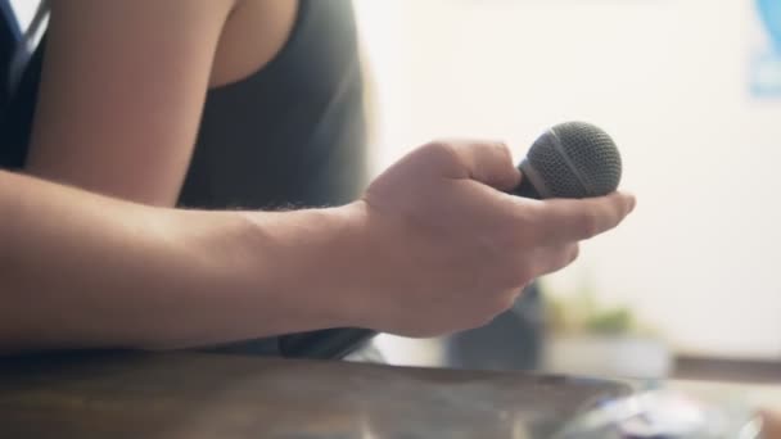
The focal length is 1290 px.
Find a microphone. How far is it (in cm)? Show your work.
Position in the image: (541, 179)
Edges: (287, 356), (608, 137)
Apparent size = sqrt((608 - 287)^2 + (356 - 137)^2) = 389 px
Actual size: about 16.0 cm
Distance = focal length * actual size / apparent size = 1290 * 16.0 / 389 = 53.1 cm
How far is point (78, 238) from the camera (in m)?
0.439
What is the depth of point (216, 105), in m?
0.613
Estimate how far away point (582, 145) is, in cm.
53.2
